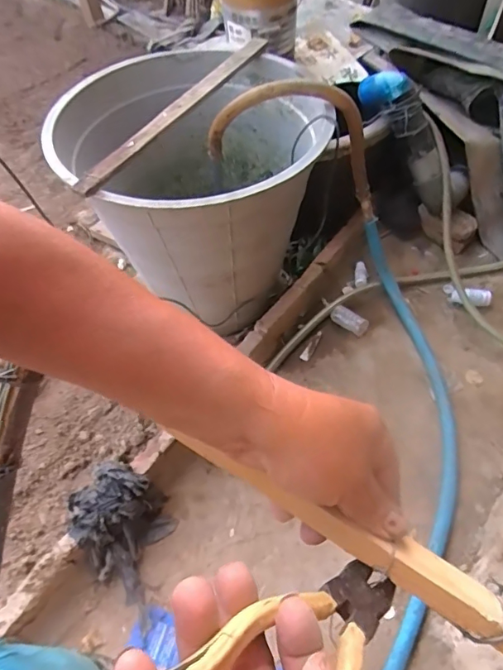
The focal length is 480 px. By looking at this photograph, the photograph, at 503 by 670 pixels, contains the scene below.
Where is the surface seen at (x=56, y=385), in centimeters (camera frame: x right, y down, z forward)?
(-74.8, 19.5, 185.6)

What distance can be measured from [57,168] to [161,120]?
312 mm

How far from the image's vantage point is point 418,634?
1149mm

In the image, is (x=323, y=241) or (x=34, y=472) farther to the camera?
(x=323, y=241)

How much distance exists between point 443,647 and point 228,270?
3.562ft

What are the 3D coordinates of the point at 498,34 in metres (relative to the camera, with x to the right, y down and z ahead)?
(1.155, -1.407, 2.262)

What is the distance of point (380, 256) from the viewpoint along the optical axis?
1830mm

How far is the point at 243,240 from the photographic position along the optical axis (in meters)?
1.333

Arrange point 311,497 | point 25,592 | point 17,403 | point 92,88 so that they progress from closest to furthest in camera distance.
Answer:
point 311,497 → point 17,403 → point 25,592 → point 92,88

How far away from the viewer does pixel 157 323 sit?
0.859 ft

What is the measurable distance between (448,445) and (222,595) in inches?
53.64

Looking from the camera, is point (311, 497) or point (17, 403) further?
point (17, 403)

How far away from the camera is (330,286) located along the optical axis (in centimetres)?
200.7

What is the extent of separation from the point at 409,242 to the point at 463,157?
395 millimetres

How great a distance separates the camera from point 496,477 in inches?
54.09

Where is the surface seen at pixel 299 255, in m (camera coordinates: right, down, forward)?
(0.198, -0.326, 1.977)

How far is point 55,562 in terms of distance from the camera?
1.187 m

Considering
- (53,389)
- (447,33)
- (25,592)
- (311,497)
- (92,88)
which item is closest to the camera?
(311,497)

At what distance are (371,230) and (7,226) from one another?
1.650 metres

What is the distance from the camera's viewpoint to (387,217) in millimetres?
2054

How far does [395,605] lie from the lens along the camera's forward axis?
3.870ft

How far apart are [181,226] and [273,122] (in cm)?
69.6

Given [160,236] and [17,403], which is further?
[160,236]
